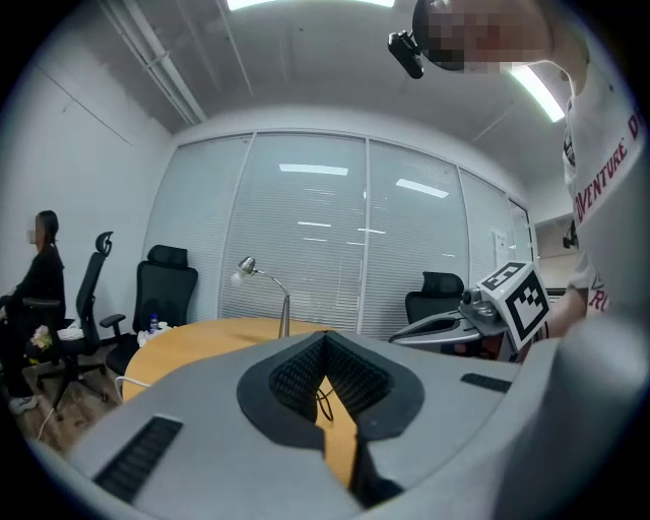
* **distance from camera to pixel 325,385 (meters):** 0.385
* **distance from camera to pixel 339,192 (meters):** 1.161
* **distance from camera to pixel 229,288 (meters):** 1.061
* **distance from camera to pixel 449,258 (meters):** 1.144
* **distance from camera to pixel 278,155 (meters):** 1.187
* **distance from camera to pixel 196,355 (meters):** 0.386
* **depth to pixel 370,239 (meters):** 1.129
